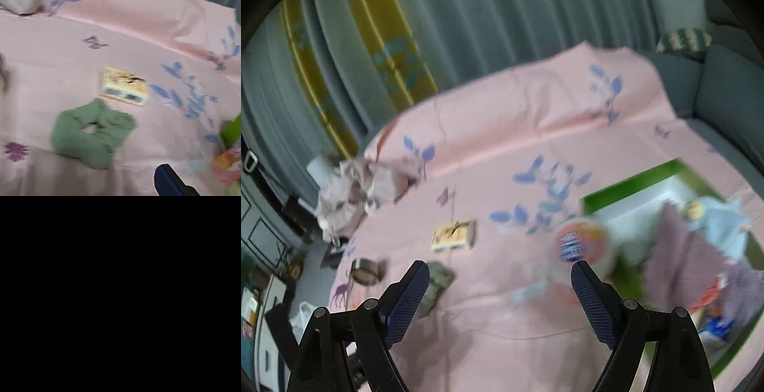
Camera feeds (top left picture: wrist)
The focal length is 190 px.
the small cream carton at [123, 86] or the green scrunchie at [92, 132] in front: The green scrunchie
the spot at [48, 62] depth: 11.4in
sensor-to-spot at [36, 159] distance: 6.9in
